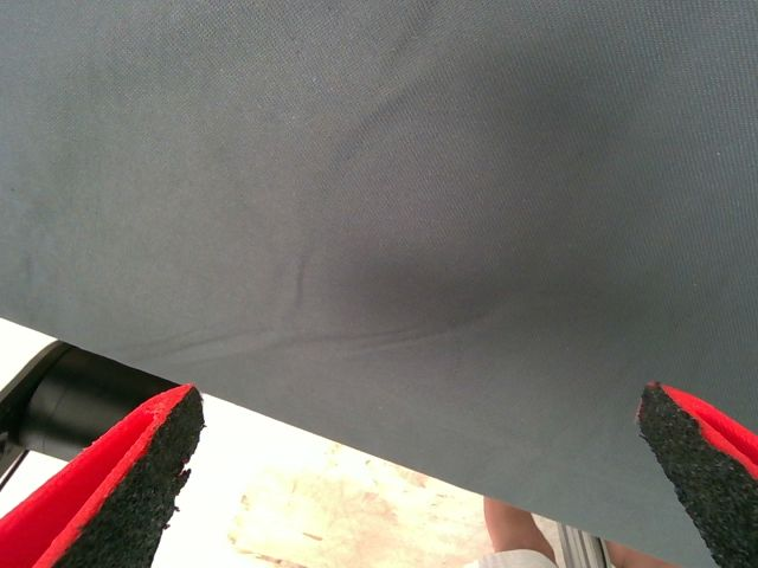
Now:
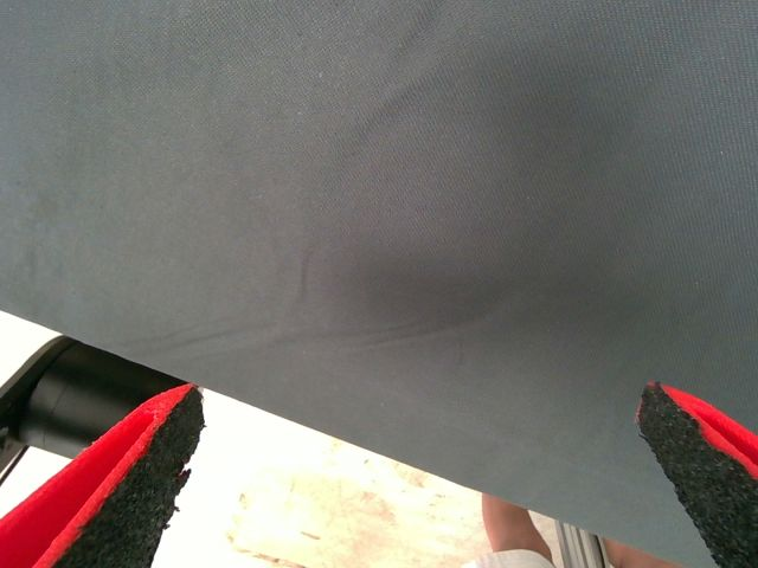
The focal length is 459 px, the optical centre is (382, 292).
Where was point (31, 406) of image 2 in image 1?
[30, 410]
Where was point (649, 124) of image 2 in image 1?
[645, 126]
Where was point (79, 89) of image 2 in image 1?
[73, 95]
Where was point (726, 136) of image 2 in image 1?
[723, 137]
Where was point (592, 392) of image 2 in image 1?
[591, 394]
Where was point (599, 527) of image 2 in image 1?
[600, 528]
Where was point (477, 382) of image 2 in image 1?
[476, 385]
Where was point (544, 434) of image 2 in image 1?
[543, 437]
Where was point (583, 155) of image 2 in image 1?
[579, 157]
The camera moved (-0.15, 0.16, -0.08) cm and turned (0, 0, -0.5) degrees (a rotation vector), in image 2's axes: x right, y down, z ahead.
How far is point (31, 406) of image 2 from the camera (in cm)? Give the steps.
Same point in image 1: (30, 410)
Lens distortion: small
Corrected for the turn = (30, 410) rotated by (0, 0, 0.5) degrees = (29, 407)
Shift in x = 29 - 31 = -2 px, too small to triangulate
Depth by eye ≈ 45.6 cm
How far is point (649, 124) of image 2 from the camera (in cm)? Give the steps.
Same point in image 1: (645, 126)
Lens distortion: small
Corrected for the turn = (645, 126) rotated by (0, 0, 0.5) degrees = (646, 128)
Shift in y = 128 - 124 = 4 px, too small to triangulate
Depth by eye ≈ 14.8 cm
